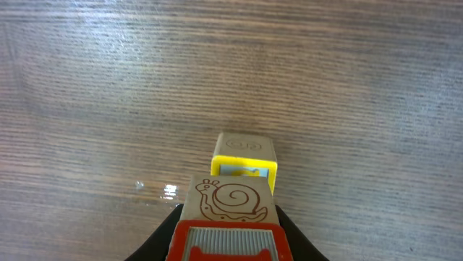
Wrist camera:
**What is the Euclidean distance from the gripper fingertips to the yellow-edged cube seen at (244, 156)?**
2.9 cm

